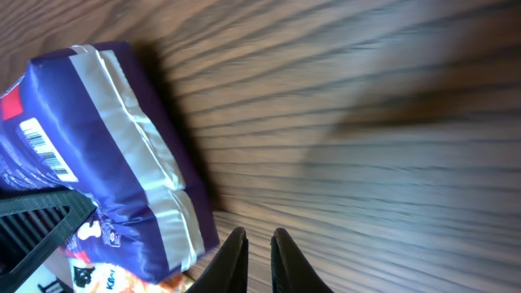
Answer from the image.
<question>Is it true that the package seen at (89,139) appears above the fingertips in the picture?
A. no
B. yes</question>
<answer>B</answer>
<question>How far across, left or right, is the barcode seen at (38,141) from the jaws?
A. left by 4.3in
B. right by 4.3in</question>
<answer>A</answer>
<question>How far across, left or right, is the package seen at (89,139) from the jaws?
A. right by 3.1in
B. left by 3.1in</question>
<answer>B</answer>
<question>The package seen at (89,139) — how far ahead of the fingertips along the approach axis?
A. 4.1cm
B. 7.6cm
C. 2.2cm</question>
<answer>A</answer>
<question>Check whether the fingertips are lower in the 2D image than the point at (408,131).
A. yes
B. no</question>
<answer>A</answer>
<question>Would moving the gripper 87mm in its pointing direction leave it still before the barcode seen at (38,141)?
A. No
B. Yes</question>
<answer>A</answer>
